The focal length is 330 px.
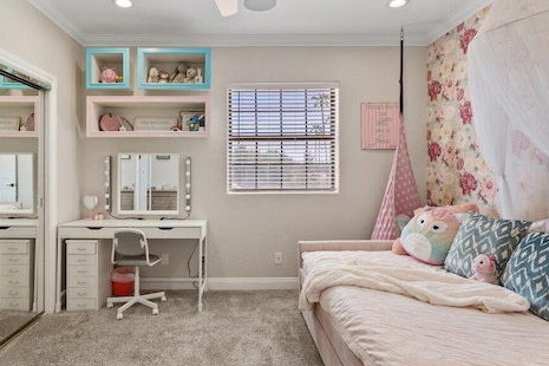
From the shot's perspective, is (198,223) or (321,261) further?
(198,223)

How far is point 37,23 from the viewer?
2411mm

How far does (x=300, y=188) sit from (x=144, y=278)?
1.90 metres

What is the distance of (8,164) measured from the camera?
88.8 inches

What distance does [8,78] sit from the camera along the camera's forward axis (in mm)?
2202

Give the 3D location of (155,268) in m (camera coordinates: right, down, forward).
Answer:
(-1.27, 0.90, 3.46)

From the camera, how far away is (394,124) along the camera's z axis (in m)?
3.63

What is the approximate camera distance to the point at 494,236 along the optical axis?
7.51 feet

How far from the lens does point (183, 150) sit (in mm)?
3436

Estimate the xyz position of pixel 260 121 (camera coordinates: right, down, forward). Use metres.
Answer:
(-0.17, -0.67, 3.54)

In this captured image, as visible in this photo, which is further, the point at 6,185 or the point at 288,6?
the point at 288,6

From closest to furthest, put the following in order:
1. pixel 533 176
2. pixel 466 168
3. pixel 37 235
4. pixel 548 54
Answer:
pixel 548 54 → pixel 533 176 → pixel 37 235 → pixel 466 168

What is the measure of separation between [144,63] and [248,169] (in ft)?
4.99

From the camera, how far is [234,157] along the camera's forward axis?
3.53 metres

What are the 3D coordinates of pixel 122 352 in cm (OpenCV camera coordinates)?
(-107, 118, 230)

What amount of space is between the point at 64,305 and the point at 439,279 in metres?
3.11

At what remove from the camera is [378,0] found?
9.01ft

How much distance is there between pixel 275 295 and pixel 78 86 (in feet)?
9.67

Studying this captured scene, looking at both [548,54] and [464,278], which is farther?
[464,278]

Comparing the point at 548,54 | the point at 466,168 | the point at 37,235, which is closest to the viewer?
the point at 548,54

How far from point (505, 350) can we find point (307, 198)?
2245mm

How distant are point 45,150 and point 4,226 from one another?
748 millimetres

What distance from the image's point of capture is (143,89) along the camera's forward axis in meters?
3.24
